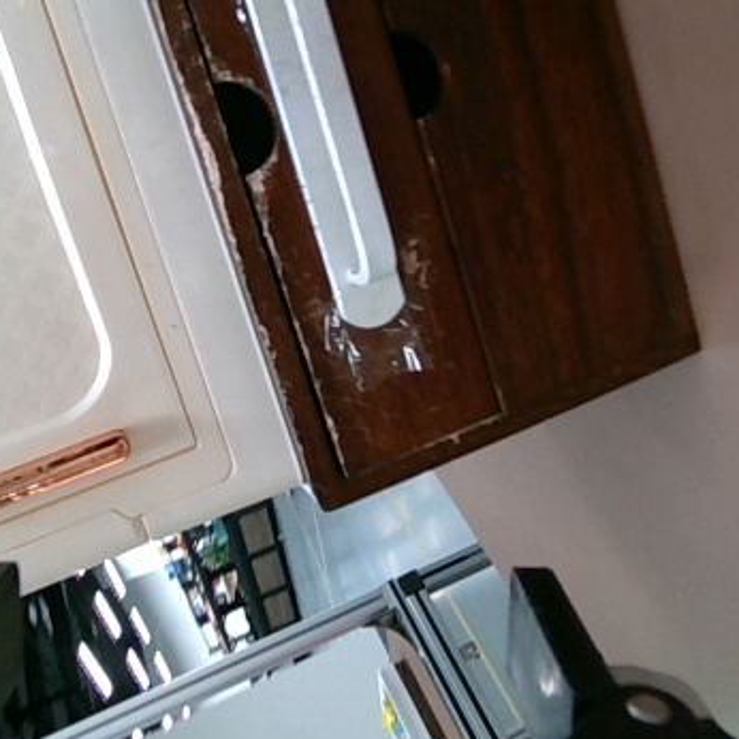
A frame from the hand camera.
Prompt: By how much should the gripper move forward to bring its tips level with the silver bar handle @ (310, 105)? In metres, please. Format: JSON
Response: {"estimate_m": 0.194}

